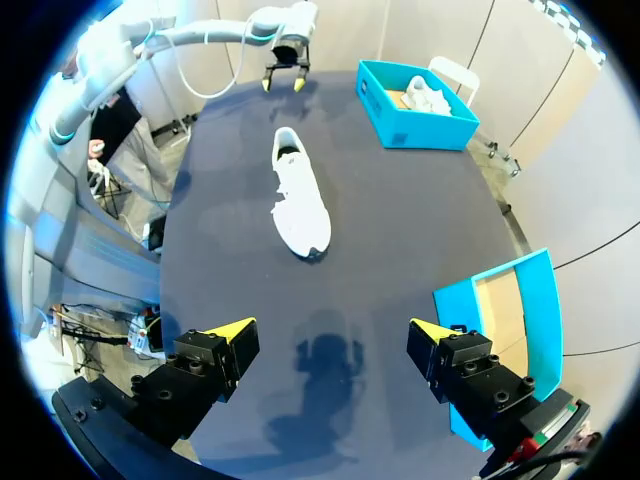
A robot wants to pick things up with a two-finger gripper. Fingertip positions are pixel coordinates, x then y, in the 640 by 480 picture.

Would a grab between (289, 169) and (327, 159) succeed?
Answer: No

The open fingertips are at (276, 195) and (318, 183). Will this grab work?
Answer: Yes

